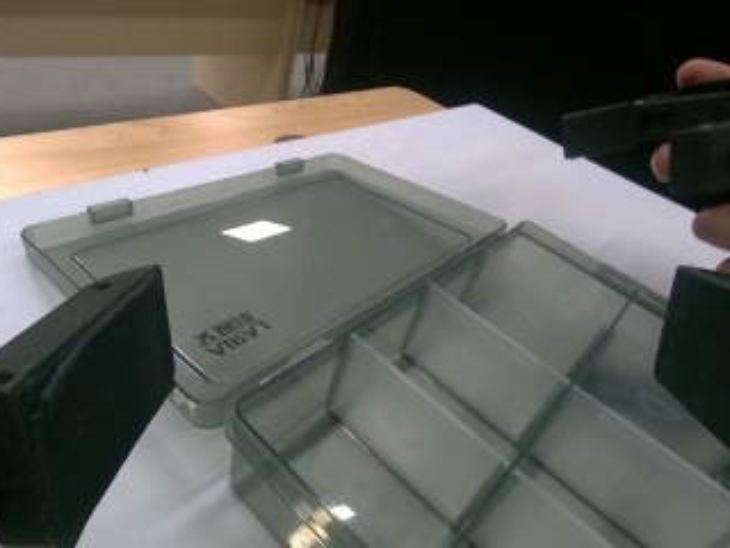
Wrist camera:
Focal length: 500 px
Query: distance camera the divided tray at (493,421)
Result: The image puts the divided tray at (493,421) at a depth of 20.0 cm.
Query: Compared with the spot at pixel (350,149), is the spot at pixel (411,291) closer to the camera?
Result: Yes.
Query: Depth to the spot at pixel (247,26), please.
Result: Relative to the camera, the spot at pixel (247,26) sits at a depth of 156.7 cm.
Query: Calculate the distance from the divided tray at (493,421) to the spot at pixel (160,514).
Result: In the real scene, the divided tray at (493,421) and the spot at pixel (160,514) are separated by 12.6 cm, point to point.
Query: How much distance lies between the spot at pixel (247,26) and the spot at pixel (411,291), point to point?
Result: The vector from the spot at pixel (247,26) to the spot at pixel (411,291) has a length of 163.8 cm.
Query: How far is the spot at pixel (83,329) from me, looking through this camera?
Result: Relative to the camera, the spot at pixel (83,329) sits at a depth of 6.5 cm.
